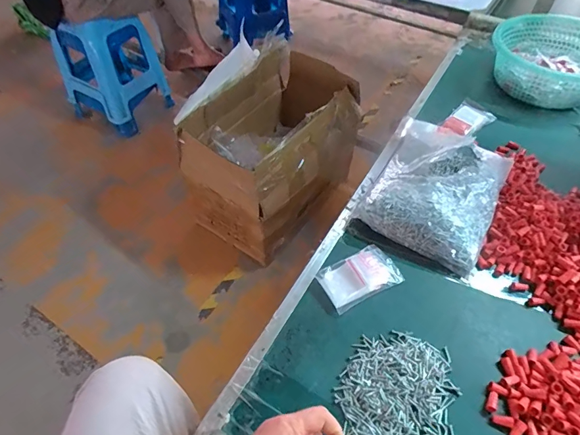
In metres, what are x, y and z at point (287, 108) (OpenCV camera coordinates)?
(-0.010, -0.493, 1.720)

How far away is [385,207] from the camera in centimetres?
62.0

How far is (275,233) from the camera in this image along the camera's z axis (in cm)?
137.5

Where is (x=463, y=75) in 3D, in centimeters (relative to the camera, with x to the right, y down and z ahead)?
(42.8, -35.0, 94.0)

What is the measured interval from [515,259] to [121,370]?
626mm

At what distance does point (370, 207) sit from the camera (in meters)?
0.629

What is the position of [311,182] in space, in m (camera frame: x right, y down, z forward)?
(0.075, -0.123, 1.337)

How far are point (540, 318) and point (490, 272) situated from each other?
0.089 metres

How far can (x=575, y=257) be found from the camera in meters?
0.577

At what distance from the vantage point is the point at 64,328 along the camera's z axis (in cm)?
134.0

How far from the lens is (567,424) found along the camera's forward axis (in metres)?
0.437

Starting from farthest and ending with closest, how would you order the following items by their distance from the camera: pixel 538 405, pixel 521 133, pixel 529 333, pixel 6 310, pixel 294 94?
pixel 294 94 > pixel 6 310 > pixel 521 133 > pixel 529 333 > pixel 538 405

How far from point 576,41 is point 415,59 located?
61.73 inches

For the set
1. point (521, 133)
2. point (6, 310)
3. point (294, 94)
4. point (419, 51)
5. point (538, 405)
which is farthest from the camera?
point (419, 51)

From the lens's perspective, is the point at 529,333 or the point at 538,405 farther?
the point at 529,333

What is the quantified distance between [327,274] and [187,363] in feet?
2.770

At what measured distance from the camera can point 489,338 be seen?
0.524 m

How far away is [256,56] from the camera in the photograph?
1.444 meters

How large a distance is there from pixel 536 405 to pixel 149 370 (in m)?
0.529

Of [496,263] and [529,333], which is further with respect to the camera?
[496,263]

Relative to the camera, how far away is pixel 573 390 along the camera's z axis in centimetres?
46.4

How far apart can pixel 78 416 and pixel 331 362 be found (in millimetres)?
358

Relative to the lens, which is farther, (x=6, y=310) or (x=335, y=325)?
(x=6, y=310)
